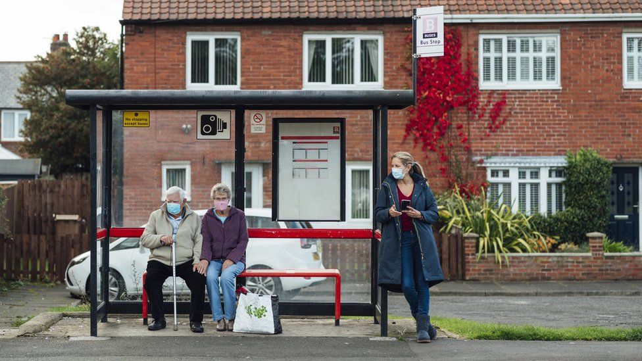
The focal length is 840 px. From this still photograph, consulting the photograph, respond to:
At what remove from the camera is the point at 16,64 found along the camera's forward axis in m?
51.6

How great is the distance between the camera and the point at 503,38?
19.5 meters

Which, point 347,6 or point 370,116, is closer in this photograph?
point 370,116

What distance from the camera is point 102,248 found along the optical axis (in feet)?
30.7

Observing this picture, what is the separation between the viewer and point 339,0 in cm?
1972

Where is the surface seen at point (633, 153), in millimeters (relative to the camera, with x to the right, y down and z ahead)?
(7253, -627, 19500)

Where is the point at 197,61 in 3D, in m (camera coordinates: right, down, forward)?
(-2.89, -2.77, 19.55)

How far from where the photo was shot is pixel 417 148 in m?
19.5

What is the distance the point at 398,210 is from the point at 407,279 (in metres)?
0.70

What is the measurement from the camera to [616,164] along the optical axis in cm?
1961

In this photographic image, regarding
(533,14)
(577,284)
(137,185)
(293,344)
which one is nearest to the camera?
(293,344)

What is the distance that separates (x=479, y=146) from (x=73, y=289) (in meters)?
10.1

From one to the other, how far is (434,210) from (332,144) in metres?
1.69

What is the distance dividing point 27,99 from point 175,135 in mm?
33012

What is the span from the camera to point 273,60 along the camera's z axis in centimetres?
1945

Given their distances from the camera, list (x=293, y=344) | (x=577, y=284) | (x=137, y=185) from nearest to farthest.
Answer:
(x=293, y=344), (x=137, y=185), (x=577, y=284)

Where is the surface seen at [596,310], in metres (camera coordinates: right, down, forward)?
(4.21, 1.99, 12.80)

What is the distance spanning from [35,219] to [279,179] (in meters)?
11.9

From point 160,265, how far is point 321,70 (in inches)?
445

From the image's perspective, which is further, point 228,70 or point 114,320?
point 228,70

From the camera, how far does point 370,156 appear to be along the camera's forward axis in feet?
31.7

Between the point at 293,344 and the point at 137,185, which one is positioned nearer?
the point at 293,344

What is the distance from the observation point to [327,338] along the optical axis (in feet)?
27.6
